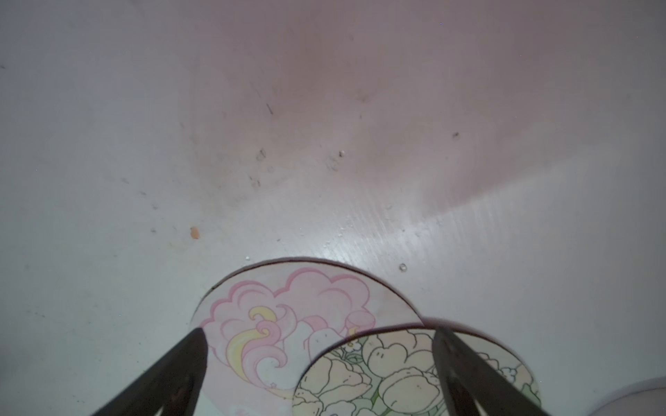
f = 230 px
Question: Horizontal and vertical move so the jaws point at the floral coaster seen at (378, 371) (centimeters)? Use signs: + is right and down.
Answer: (3.8, 8.4)

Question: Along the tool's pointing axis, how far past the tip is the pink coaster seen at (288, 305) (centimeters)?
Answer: 4.9

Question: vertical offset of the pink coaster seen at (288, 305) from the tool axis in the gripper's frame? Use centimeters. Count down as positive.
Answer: 3.6

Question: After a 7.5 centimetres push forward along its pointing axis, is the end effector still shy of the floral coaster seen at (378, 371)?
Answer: No.

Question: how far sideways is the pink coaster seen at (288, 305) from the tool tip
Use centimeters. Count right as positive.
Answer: -2.5

